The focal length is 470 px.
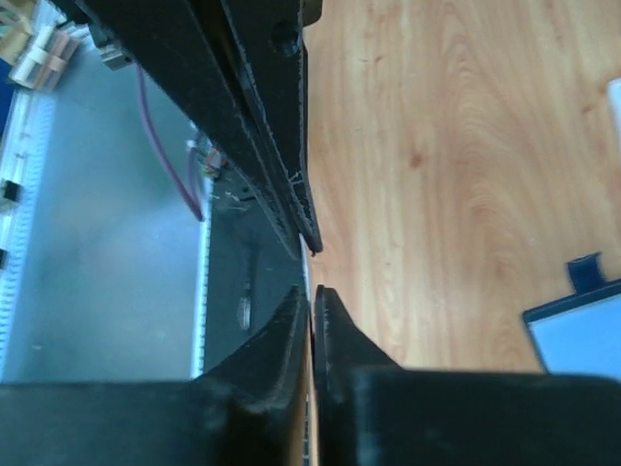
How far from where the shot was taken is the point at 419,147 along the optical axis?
17.26 inches

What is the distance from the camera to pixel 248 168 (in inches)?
5.47

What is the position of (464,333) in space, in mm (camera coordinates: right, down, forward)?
(121, 79, 368)

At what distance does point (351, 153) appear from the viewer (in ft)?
1.553

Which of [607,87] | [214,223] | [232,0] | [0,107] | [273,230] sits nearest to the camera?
[232,0]

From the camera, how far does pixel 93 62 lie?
754 millimetres

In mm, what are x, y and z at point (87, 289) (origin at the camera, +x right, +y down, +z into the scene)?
(-282, 71, 592)

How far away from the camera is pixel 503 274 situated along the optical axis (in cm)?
36.8

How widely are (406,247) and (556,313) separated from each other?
0.129 meters

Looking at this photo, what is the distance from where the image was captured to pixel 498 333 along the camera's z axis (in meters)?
0.356

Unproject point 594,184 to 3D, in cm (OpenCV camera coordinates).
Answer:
(21.6, -3.7, 35.8)

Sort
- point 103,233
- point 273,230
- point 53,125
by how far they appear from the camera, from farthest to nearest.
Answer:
1. point 53,125
2. point 103,233
3. point 273,230

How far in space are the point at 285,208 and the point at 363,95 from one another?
36.7cm

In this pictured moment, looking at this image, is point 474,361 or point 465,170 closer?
point 474,361

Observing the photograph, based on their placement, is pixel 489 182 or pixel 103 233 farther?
pixel 103 233

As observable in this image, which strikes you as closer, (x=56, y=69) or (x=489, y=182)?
(x=489, y=182)

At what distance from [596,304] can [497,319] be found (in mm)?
68

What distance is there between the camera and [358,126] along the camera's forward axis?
47.8 cm

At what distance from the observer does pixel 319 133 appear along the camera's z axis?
499mm

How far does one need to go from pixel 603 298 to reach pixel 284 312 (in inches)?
11.72

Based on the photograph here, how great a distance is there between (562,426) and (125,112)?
720 millimetres

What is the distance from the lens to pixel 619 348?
30.9cm

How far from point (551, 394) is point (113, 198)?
0.654m
